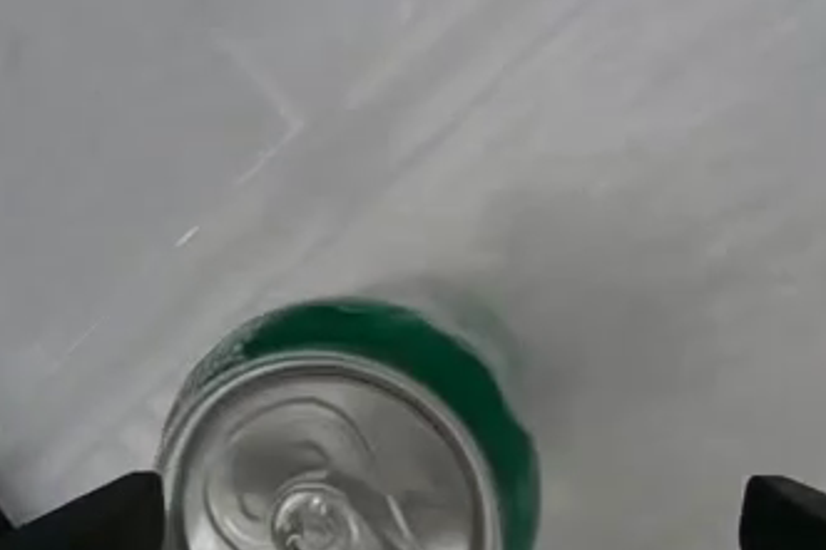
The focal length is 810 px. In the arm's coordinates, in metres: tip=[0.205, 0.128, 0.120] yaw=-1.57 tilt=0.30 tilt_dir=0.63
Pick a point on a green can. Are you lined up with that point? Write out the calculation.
Green can: pixel (327, 523)
Going straight down, the gripper lands at: (429, 500)
Offset right in the picture ≈ -0.015 m
Offset up in the picture ≈ -0.004 m
Picture right, in the arm's axes = (cos(yaw), sin(yaw)) = (cos(-1.57), sin(-1.57)) = (0.001, -1.000)
Picture up, in the arm's axes = (-sin(yaw), cos(yaw)) = (1.000, 0.001)
Move = offset right × picture right + offset up × picture up = -0.015 × (0.001, -1.000) + (-0.004) × (1.000, 0.001) = (-0.004, 0.015) m
Target = tip + move = (0.205, 0.128) + (-0.004, 0.015) = (0.201, 0.143) m
Length of the move = √((-0.004)² + 0.015²) = 0.016 m
Lined up (within 0.02 m)? 0.016 < 0.02, so yes
